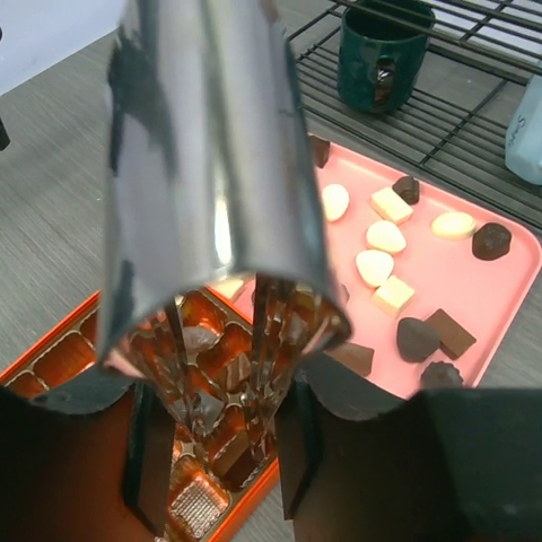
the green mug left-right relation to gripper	Right.
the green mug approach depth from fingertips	13.4 in.
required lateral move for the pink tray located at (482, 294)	Right.
